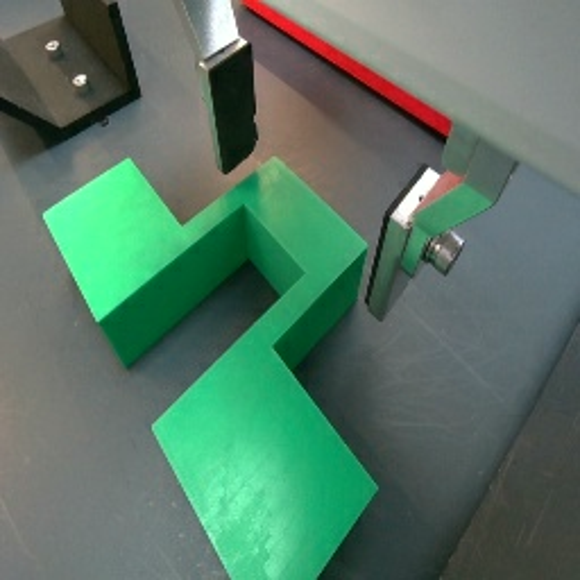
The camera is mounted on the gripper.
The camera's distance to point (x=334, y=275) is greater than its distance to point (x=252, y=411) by 2.5 cm.
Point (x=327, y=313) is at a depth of 15.4 cm.
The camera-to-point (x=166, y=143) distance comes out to 23.1 cm.
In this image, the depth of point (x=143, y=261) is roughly 14.7 cm.
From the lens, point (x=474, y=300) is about 17.3 cm away.
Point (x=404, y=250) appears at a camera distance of 10.7 cm.
